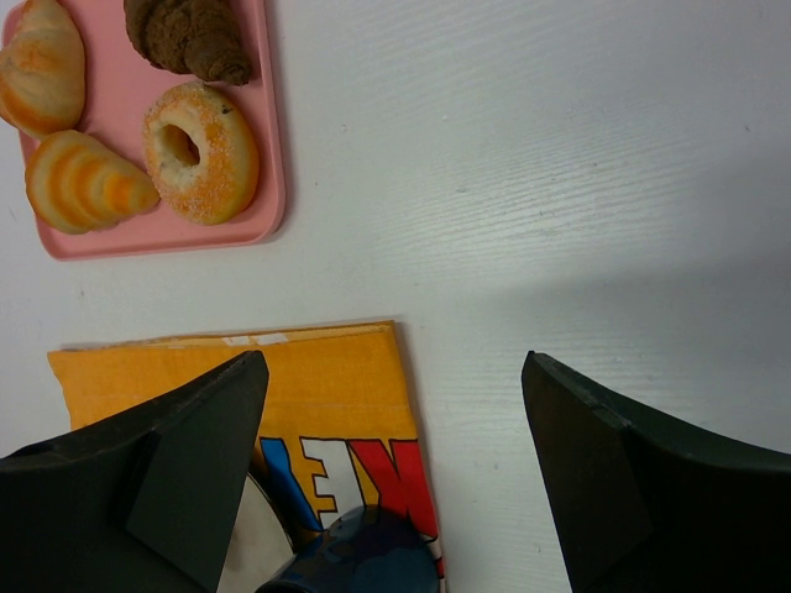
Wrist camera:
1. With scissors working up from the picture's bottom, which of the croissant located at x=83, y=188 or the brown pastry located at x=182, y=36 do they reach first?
the croissant
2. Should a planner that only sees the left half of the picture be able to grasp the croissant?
yes
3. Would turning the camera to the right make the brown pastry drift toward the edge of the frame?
yes
